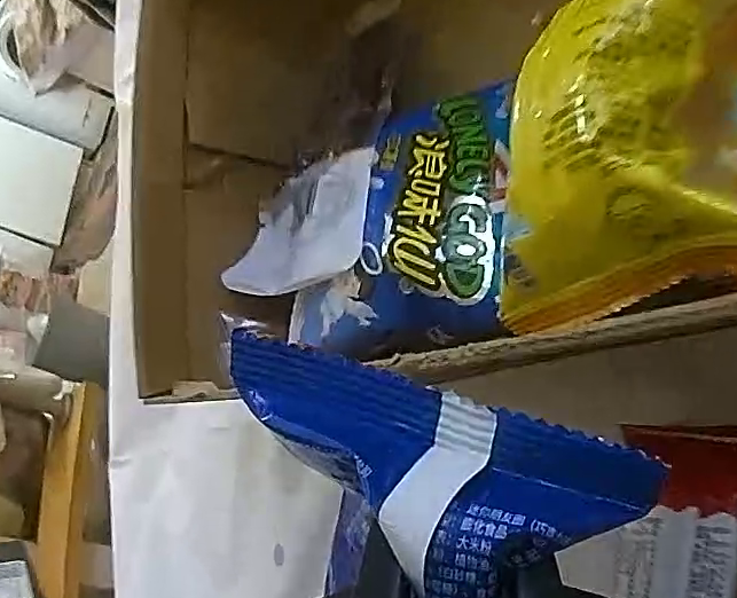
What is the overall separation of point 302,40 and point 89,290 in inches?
81.90

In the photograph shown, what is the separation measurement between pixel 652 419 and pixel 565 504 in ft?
0.327

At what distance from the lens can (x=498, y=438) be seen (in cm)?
11.1

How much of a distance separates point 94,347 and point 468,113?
1.651 m

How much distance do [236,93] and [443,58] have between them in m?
0.087

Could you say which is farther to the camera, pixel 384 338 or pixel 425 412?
pixel 384 338

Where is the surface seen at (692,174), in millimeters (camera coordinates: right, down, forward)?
(64, -26, 130)

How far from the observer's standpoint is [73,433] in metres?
1.484

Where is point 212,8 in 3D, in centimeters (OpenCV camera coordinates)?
(-7.0, -12.6, 28.5)

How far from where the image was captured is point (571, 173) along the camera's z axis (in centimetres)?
13.6

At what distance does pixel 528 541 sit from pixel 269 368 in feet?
0.175

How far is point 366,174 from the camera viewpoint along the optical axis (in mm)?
229

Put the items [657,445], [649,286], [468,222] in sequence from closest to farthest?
1. [649,286]
2. [657,445]
3. [468,222]

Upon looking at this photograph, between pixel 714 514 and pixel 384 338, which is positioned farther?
pixel 384 338

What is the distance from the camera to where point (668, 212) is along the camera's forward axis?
12.3cm

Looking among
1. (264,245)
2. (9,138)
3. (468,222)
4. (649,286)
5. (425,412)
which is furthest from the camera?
(9,138)

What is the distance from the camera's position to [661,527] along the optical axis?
166mm

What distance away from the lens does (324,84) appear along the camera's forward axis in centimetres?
32.5

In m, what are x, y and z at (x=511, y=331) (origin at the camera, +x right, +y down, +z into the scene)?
(0.040, 0.009, 0.196)

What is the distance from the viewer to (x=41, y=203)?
8.360 ft

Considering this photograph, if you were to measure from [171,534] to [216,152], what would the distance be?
21.0 cm

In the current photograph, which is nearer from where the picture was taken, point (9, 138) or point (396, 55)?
point (396, 55)

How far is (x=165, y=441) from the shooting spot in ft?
1.357
